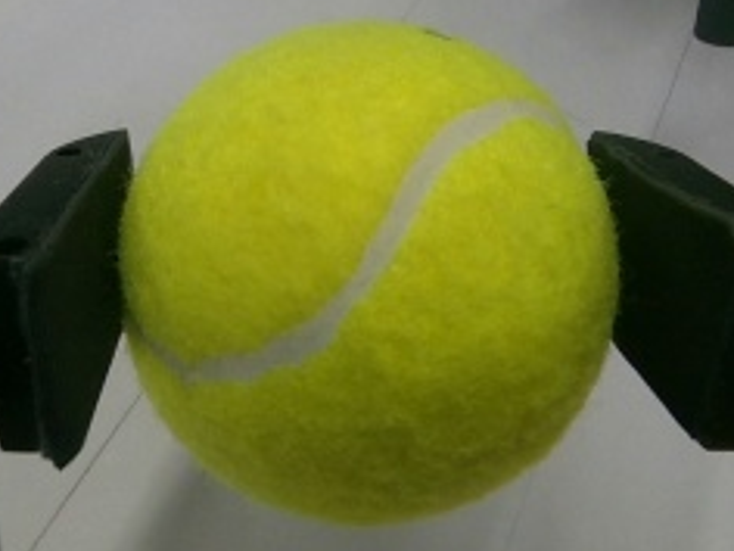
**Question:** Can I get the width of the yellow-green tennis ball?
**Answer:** My estimate is 6 centimetres.

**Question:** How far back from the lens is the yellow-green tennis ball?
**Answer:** It's about 8 centimetres away.

